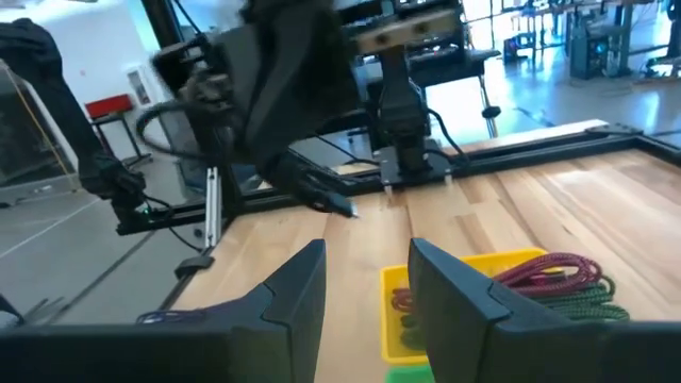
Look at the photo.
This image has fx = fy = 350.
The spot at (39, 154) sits 4787 millimeters from the camera.
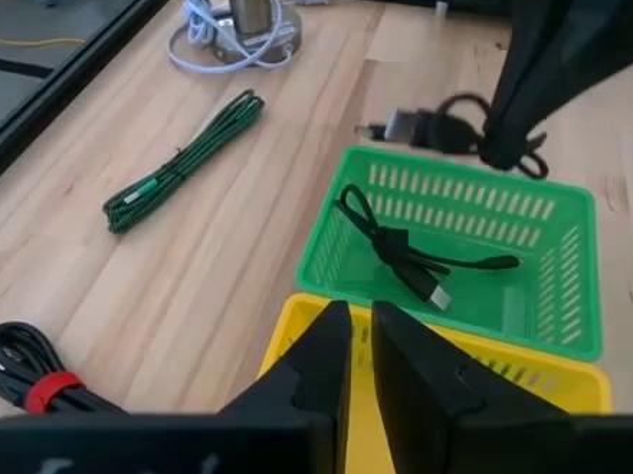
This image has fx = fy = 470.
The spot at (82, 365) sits 275 millimeters from the camera.
